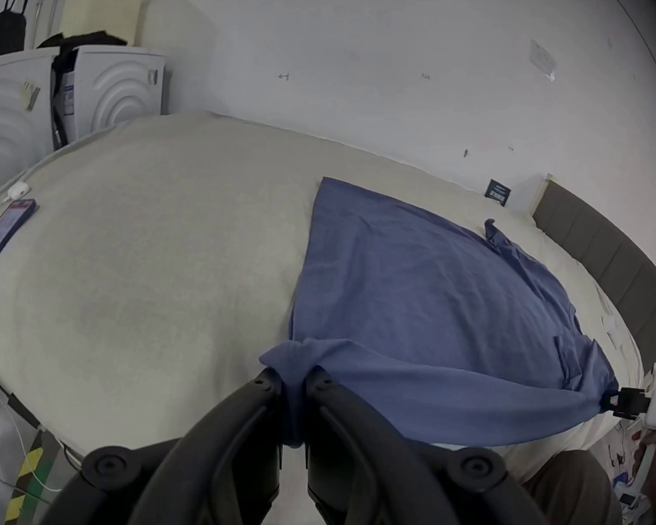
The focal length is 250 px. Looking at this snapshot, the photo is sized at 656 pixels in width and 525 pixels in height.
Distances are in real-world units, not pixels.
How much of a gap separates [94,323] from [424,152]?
135.8 centimetres

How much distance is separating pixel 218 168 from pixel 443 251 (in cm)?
42.3

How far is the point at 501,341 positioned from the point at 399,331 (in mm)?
152

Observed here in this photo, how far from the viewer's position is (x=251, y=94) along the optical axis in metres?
0.98

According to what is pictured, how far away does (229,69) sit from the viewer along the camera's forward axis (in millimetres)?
899

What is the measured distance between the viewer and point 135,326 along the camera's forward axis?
14.9 cm

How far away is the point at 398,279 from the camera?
0.965 feet

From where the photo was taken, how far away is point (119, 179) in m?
0.30

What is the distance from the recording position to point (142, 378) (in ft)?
0.41

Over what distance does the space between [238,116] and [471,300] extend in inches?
49.58

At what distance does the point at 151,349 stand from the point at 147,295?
0.181ft

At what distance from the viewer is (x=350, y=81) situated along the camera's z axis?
3.114 ft

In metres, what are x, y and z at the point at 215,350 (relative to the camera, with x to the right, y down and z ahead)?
(-0.082, 0.066, 0.163)

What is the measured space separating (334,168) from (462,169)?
95.2 centimetres

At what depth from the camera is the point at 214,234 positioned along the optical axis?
0.26 metres

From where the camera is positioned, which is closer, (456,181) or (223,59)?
(223,59)

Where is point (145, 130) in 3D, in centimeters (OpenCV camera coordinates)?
(-53.8, -40.6, 53.3)

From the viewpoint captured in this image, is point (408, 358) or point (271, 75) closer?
point (408, 358)

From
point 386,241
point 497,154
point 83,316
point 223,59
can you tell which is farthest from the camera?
point 497,154

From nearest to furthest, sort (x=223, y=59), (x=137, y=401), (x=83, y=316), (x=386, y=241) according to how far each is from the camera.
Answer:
(x=137, y=401) → (x=83, y=316) → (x=386, y=241) → (x=223, y=59)

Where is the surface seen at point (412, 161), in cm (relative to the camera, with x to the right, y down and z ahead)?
(44.4, -51.2, 116.4)

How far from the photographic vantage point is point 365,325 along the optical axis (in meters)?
0.22

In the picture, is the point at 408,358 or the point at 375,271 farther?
the point at 375,271
